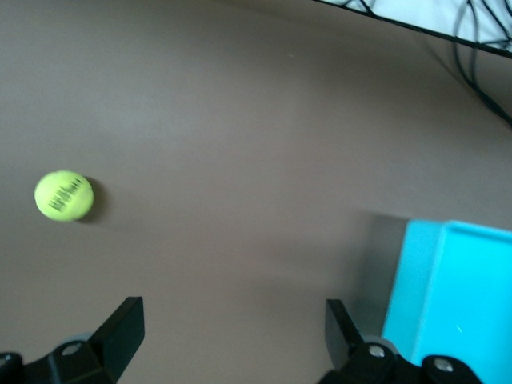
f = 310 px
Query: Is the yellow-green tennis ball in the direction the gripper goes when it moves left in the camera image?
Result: yes
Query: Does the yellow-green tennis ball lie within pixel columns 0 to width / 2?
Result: yes
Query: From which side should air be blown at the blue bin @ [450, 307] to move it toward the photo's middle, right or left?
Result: right
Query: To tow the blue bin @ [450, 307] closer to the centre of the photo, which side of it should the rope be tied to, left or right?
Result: left
